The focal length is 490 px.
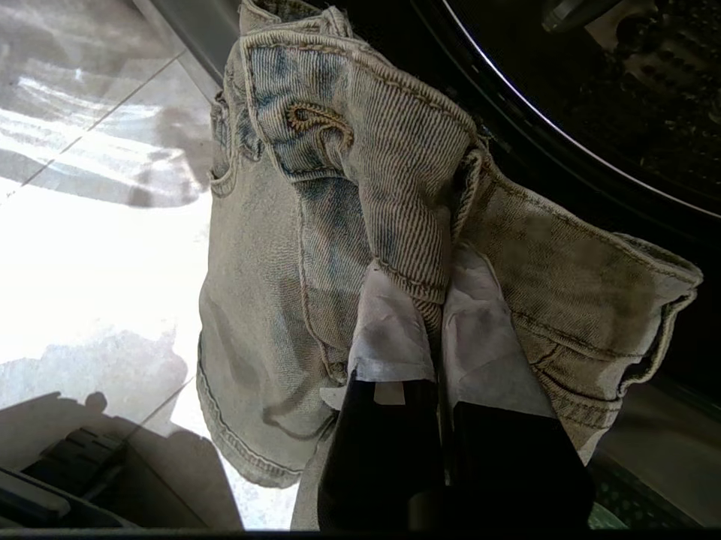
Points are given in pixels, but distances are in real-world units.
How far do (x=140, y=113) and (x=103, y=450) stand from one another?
1.388ft

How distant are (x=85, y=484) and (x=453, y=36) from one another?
1.795 feet

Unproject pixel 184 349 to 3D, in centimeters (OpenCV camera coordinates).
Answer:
(-22.9, 10.4, 64.7)

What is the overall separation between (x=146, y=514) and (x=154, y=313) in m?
0.259

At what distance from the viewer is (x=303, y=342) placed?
0.183m

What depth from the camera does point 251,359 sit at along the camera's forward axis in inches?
9.19

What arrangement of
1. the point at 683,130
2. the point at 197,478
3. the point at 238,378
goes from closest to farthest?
1. the point at 238,378
2. the point at 683,130
3. the point at 197,478

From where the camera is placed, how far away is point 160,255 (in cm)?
65.2

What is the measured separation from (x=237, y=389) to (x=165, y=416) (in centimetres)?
44.2

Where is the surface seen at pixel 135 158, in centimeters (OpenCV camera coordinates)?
(-29.6, -14.7, 65.6)

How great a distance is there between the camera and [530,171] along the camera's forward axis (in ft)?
0.976

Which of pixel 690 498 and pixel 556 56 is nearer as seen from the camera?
pixel 690 498

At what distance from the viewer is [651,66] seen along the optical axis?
1.323ft

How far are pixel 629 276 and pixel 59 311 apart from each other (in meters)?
0.691

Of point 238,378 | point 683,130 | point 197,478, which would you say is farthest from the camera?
point 197,478

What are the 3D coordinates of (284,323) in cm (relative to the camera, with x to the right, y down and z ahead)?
(-2.8, 2.0, 18.1)

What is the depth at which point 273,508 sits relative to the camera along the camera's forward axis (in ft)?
2.105

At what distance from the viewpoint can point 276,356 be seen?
198 mm

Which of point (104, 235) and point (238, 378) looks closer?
point (238, 378)

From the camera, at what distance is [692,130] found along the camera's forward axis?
1.236 feet

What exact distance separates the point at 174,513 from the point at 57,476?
179 millimetres

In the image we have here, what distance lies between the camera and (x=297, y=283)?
165 mm

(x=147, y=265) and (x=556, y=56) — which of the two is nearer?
(x=556, y=56)
